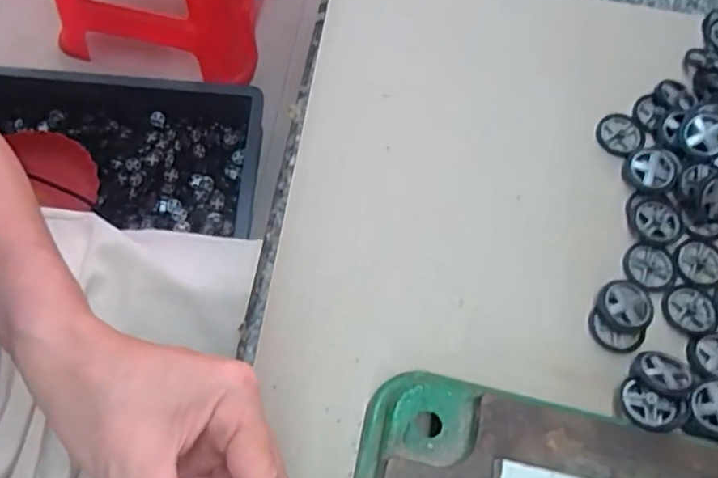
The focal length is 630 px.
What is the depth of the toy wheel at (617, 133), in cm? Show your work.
Endpoints: (595, 135), (644, 135)
Real size ≈ 2.9 cm
Size in the image = 644 − 595 = 49 px
Distance from the camera = focal length × real size / size in the image = 630 × 2.9 / 49 = 37.3 cm
